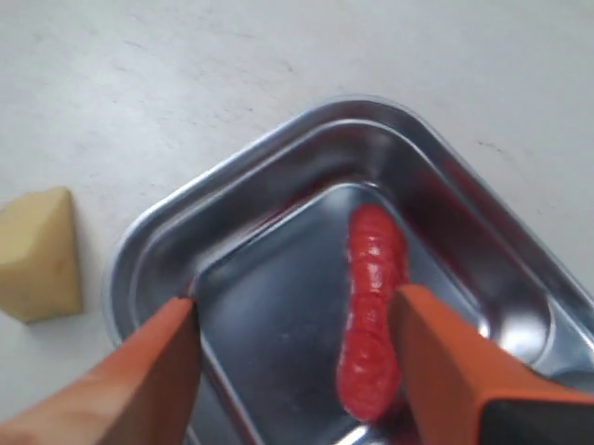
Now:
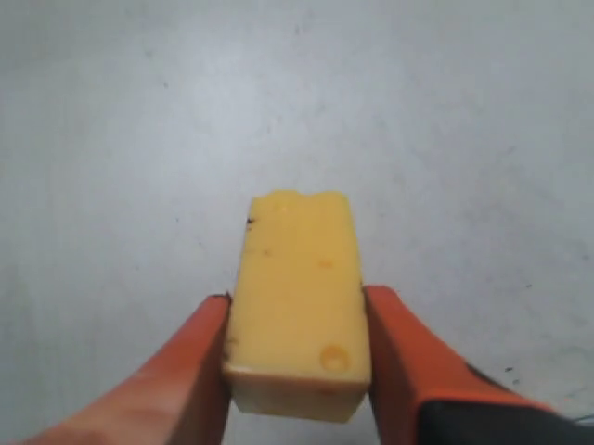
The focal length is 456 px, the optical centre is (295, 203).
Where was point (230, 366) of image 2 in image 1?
moved
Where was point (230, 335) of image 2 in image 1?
moved
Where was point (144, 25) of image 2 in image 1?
out of view
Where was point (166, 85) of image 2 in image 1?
out of view
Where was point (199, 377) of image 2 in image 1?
on the gripper
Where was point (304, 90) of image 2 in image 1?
[23, 22]
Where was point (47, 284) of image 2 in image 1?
out of view
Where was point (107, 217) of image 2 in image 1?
out of view
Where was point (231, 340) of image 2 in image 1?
moved
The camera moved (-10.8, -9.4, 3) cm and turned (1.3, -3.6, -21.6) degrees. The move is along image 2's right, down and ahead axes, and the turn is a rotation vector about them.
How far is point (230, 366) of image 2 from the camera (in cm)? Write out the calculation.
Same point in image 1: it moved, so can't triangulate
Depth by eye ≈ 9.6 cm
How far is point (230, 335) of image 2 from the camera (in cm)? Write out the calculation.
Same point in image 1: it moved, so can't triangulate
Depth by eye ≈ 10.2 cm
